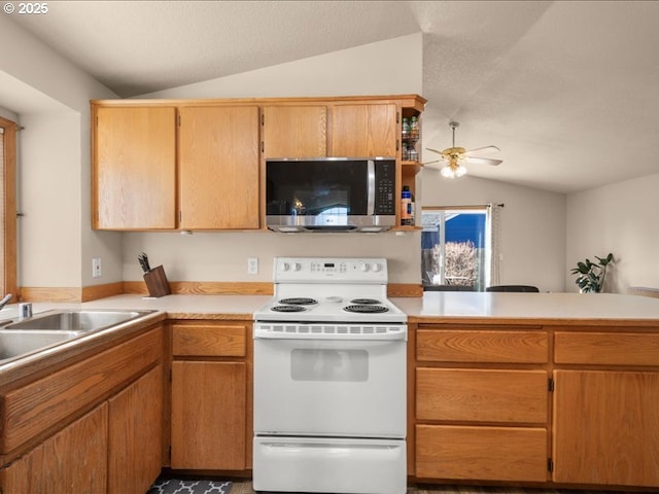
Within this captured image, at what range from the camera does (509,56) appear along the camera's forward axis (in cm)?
253

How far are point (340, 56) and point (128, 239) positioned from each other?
1874 millimetres

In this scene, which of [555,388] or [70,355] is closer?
[70,355]

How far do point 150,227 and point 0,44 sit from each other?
3.40ft

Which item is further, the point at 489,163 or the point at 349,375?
the point at 489,163

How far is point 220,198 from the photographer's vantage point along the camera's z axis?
2.10 m

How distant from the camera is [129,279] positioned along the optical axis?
2436 millimetres

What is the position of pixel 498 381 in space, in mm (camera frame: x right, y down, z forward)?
(792, 628, 1668)

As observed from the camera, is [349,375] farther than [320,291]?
No

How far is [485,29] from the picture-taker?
2.22 m

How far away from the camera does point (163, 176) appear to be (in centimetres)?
212

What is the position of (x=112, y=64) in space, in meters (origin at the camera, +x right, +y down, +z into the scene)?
(-1.26, -1.06, 2.08)

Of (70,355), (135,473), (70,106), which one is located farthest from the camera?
(70,106)

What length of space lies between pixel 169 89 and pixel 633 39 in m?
2.96

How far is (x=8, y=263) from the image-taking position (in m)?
1.99

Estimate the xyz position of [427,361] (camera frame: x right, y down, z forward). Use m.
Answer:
(0.47, 0.54, 1.69)

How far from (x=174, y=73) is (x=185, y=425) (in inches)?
80.3

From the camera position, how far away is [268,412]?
168 centimetres

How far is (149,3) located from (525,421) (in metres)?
2.63

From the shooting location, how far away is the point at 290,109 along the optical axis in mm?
2086

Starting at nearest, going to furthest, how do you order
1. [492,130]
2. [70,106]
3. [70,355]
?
[70,355], [70,106], [492,130]

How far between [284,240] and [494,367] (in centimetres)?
141

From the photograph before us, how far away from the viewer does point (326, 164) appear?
1.97 m
